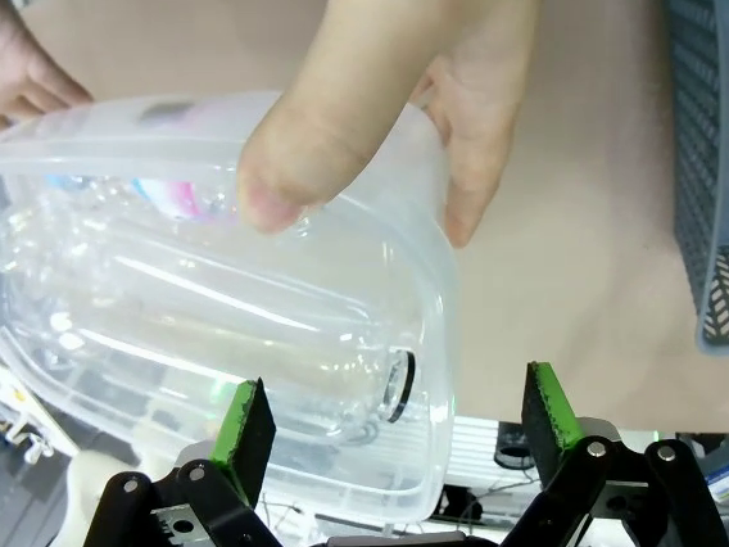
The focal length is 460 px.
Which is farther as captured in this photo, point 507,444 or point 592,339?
point 507,444

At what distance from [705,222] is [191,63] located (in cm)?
44.3

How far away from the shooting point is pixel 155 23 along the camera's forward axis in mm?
363

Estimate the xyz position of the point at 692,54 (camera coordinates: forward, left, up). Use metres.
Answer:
(0.214, -0.202, 0.137)

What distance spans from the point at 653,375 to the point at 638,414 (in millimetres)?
79

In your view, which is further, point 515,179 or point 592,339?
point 592,339

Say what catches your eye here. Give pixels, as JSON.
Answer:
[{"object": "tub wall", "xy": [438, 343]}]

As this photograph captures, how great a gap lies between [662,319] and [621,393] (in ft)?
0.416

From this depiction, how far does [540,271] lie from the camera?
1.380ft

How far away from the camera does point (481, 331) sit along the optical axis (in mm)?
489

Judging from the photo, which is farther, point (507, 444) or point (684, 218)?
point (507, 444)

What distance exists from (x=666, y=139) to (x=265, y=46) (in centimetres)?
34.0

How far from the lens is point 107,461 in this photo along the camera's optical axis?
722 mm

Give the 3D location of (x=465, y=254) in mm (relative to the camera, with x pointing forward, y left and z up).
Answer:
(434, -95, 18)

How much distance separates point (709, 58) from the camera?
0.184 meters

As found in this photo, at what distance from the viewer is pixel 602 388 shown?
49.3cm

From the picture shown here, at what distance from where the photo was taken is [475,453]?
2.961 ft

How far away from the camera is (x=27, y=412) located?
5.065ft
